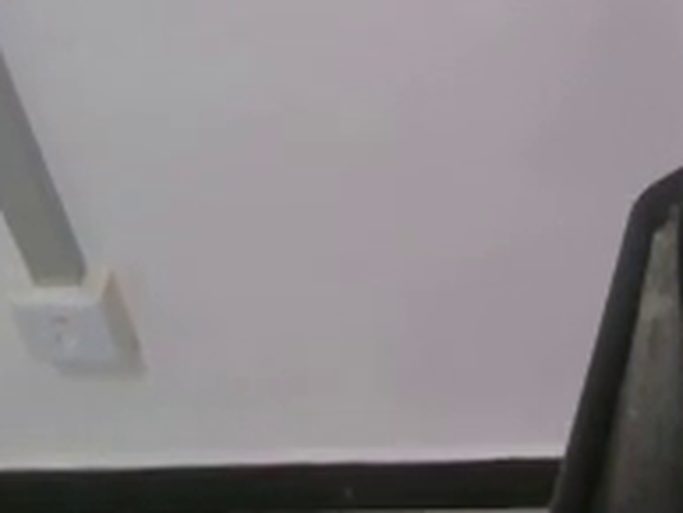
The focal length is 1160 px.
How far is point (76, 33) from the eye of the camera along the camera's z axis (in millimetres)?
594

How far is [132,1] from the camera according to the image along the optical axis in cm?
57.7

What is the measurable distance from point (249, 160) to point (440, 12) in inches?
5.36

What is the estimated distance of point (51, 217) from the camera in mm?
667

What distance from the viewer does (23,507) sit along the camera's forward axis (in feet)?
2.785

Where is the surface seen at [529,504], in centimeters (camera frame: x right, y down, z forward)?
(13.0, 17.3, 80.4)

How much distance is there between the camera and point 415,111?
598 mm

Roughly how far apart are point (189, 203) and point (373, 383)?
0.170 m

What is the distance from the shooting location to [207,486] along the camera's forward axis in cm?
81.6

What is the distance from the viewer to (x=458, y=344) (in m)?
0.711

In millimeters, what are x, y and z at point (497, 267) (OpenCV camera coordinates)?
(89, 6, 664)

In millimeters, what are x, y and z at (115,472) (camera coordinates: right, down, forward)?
(-143, 142, 818)

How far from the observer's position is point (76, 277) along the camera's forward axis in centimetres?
69.6

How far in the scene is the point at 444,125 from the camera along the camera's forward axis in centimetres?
60.3

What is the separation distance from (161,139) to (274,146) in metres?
0.057

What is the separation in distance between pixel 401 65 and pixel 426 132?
0.042 metres

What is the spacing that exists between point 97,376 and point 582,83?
0.361 m

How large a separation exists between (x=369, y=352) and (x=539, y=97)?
0.701ft
